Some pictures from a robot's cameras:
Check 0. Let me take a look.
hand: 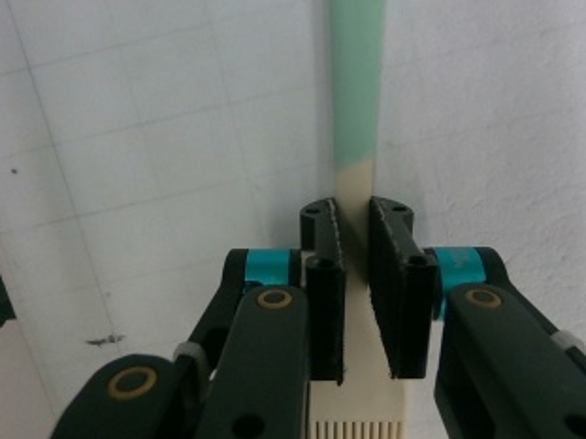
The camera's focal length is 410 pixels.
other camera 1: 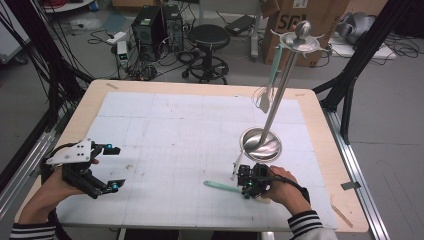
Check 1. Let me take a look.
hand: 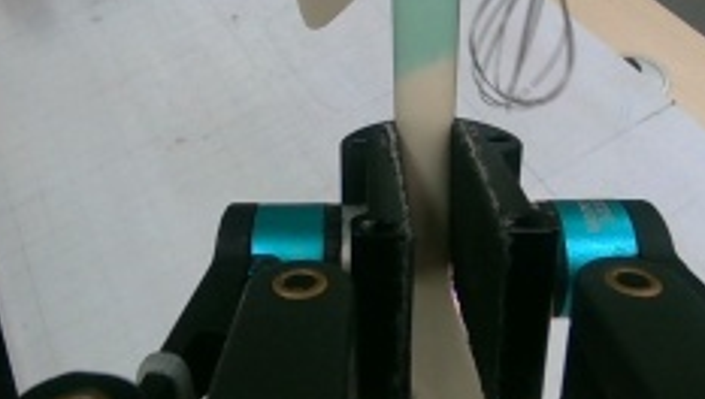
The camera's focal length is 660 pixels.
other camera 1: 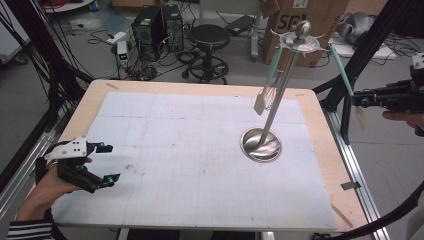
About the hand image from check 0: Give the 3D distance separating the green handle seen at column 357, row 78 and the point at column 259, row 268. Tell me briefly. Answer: Roughly 0.054 meters in a straight line.
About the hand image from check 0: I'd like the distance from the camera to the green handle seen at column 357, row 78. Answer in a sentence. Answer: The green handle seen at column 357, row 78 sits about 0.100 meters away.
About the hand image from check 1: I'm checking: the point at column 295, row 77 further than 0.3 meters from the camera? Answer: Yes
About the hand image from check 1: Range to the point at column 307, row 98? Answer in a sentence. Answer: I'd estimate 0.536 meters.
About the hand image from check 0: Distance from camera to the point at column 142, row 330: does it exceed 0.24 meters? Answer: No
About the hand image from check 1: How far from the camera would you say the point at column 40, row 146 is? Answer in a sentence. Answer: The point at column 40, row 146 sits about 0.536 meters away.
